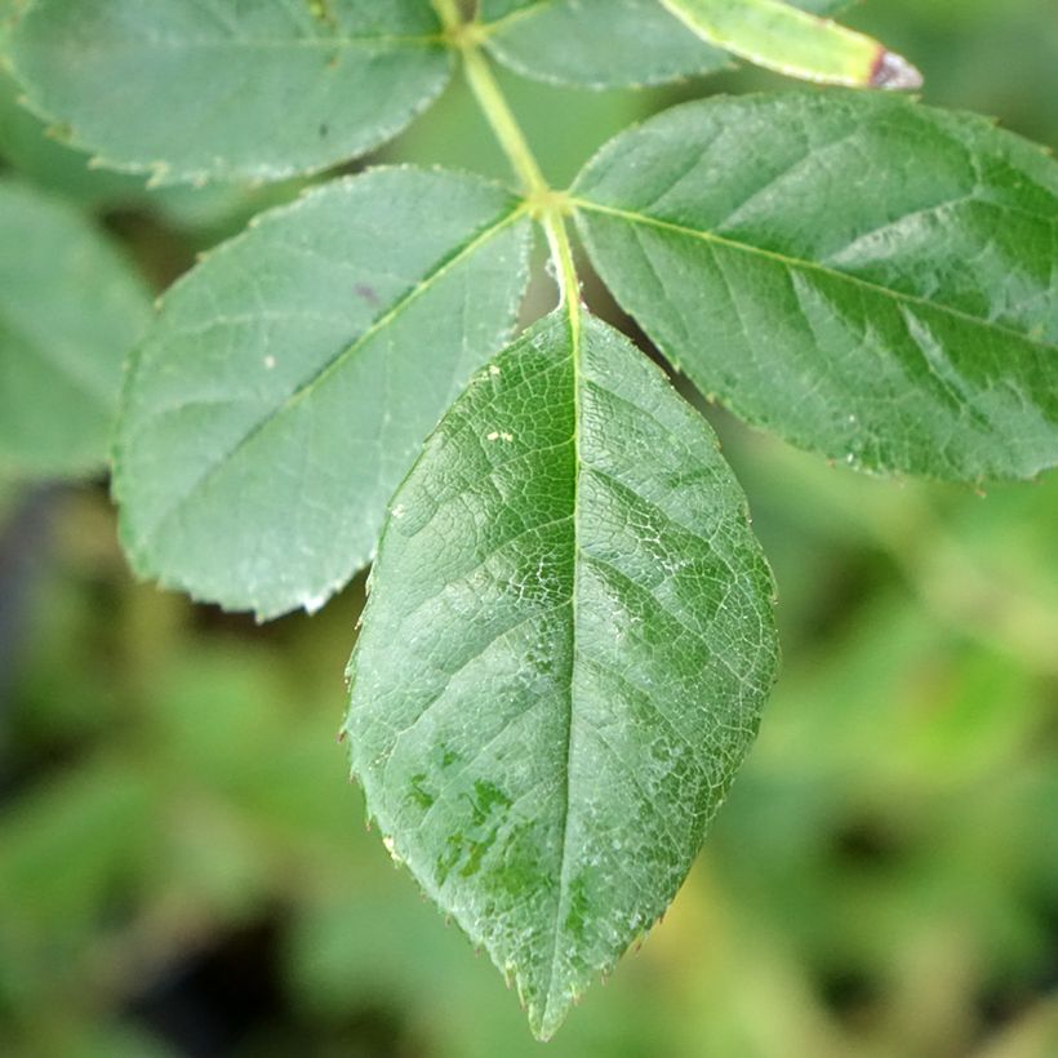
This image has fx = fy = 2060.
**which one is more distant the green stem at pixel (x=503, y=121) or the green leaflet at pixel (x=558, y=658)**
The green stem is farther.

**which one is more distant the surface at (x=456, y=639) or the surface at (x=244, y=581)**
The surface at (x=244, y=581) is farther.

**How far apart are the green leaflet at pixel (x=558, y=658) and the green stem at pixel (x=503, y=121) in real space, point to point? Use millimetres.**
It's about 50 millimeters.

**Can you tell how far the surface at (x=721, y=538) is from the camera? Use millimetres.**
The camera is 131 millimeters from the surface at (x=721, y=538).

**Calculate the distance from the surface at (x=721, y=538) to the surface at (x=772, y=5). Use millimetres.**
About 39 millimeters, straight-line.

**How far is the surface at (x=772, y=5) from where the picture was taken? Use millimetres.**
142 millimeters from the camera.

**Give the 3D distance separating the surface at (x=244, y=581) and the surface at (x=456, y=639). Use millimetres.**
I'd say 26 millimeters.

